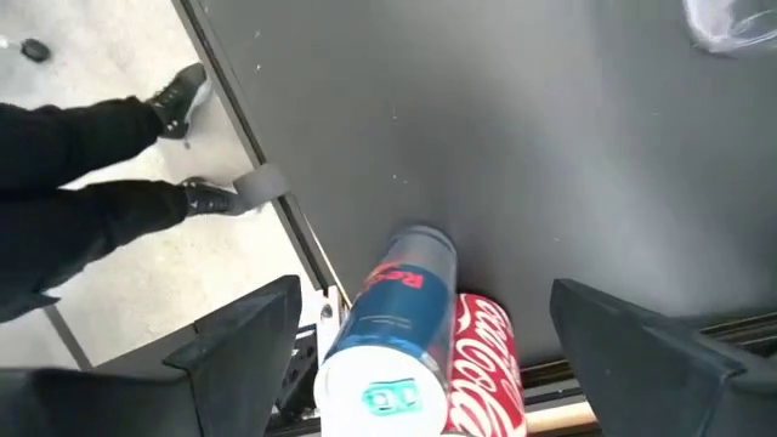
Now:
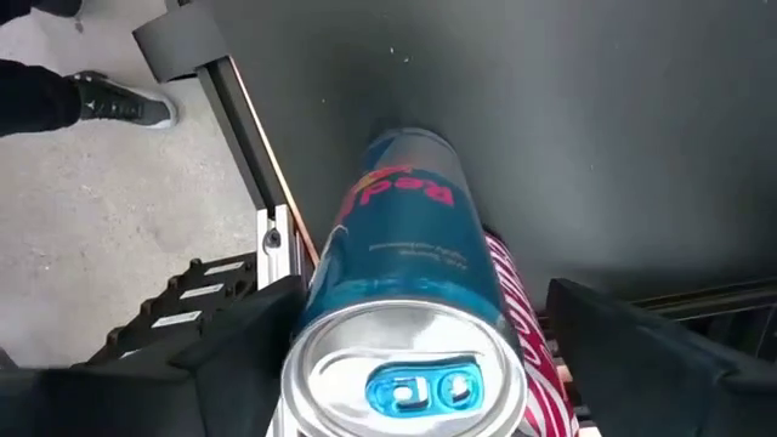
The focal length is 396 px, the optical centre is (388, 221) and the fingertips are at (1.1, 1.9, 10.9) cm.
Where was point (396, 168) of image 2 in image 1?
[391, 263]
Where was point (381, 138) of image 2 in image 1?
[396, 235]
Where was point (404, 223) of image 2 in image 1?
[384, 303]
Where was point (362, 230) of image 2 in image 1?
[361, 307]
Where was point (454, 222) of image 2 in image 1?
[418, 300]
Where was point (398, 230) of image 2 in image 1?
[379, 307]
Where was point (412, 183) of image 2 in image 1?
[396, 275]
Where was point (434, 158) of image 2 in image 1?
[422, 252]
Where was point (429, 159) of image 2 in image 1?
[417, 254]
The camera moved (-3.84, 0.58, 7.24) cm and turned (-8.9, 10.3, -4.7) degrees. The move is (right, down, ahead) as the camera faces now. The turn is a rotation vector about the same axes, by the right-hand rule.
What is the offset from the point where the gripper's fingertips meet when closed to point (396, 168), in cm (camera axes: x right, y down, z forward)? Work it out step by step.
Same point in image 1: (391, 263)
Lens distortion: small
Corrected for the turn = (391, 263) rotated by (8.9, -10.3, 4.7) degrees = (318, 199)
Parallax in x = 318 - 396 = -78 px
Pixels from centre = 318 - 388 = -70 px
Depth = (focal length * move right - pixels from centre * move ahead) / parallax = (396 * (-3.84) - (-70) * 7.24) / (-78) = (-1520.64 - (-506.8)) / (-78) = -1013.84 / (-78) = 13.0 cm
Right of the camera = (x - centre x) * depth / focal length = (396 - 388) * 13.0 / 396 = 0.3 cm
Down from the camera = (y - centre y) * depth / focal length = (168 - 221) * 13.0 / 396 = -1.7 cm
Offset = (right, down, depth) - fingertips = (0.3, -1.7, 13.0) - (1.1, 1.9, 10.9) = (-0.8, -3.6, 2.1) cm
Would the fingertips close on that exact spot? no
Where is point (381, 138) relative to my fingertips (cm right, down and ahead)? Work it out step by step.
Same point in image 1: (396, 235)
Lens distortion: small
Corrected for the turn = (396, 235) rotated by (8.9, -10.3, 4.7) degrees = (325, 171)
Parallax in x = 325 - 381 = -56 px
Pixels from centre = 325 - 388 = -63 px
Depth = (focal length * move right - pixels from centre * move ahead) / parallax = (396 * (-3.84) - (-63) * 7.24) / (-56) = (-1520.64 - (-456.12)) / (-56) = -1064.52 / (-56) = 19.0 cm
Right of the camera = (x - centre x) * depth / focal length = (381 - 388) * 19.0 / 396 = -0.3 cm
Down from the camera = (y - centre y) * depth / focal length = (138 - 221) * 19.0 / 396 = -4.0 cm
Offset = (right, down, depth) - fingertips = (-0.3, -4.0, 19.0) - (1.1, 1.9, 10.9) = (-1.4, -5.9, 8.1) cm
Would the fingertips close on that exact spot? no
